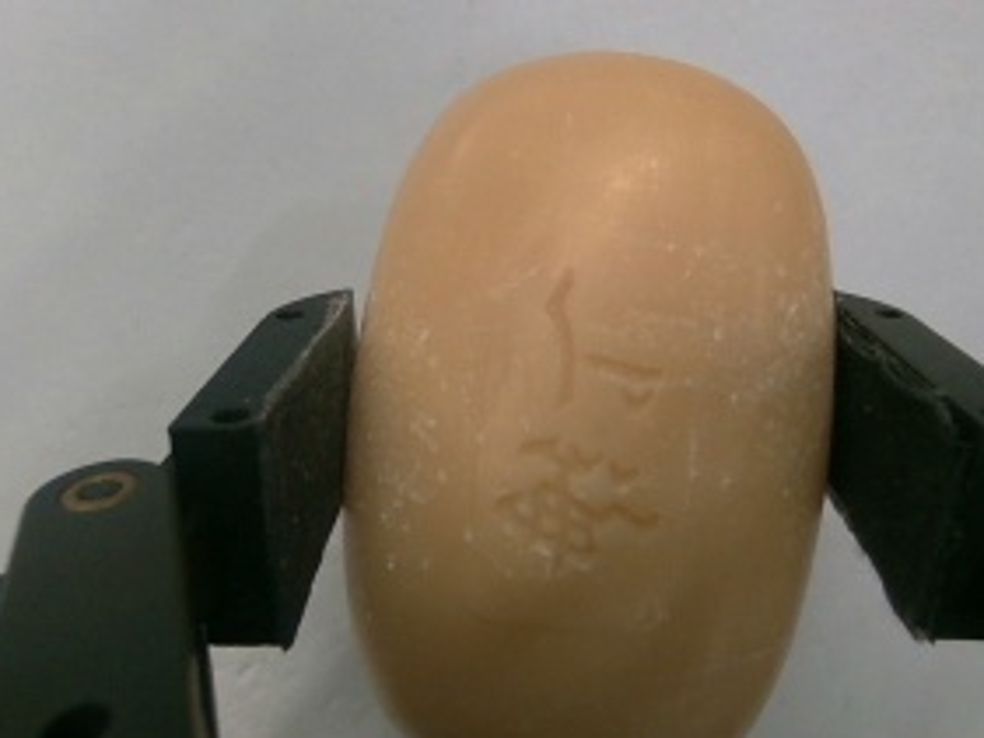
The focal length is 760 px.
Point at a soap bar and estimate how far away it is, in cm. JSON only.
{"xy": [590, 382], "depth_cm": 8.1}
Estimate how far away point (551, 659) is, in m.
0.083
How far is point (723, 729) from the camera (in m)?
0.089
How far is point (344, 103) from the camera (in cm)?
14.9
